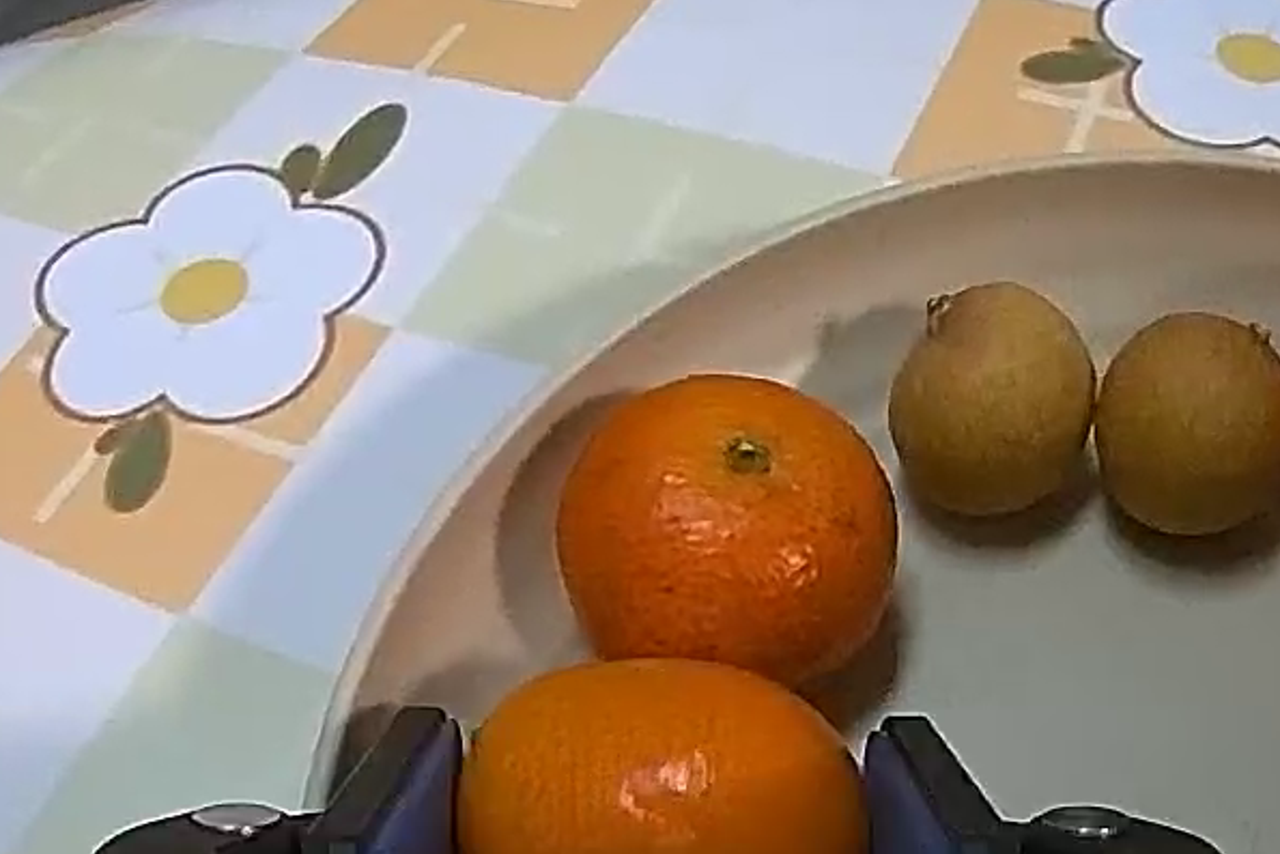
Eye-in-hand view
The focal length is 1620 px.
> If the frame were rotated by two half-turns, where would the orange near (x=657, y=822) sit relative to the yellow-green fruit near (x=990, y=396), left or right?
left
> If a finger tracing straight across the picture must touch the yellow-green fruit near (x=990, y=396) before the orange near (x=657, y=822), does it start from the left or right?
right
